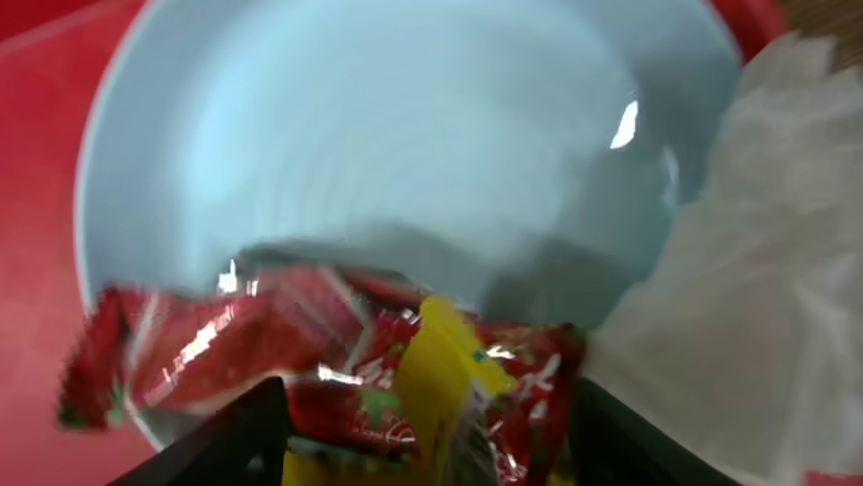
For the gripper to line up with the tissue seen at (730, 282), what vertical move in the gripper's own frame is needed in meters? Answer: up by 0.023
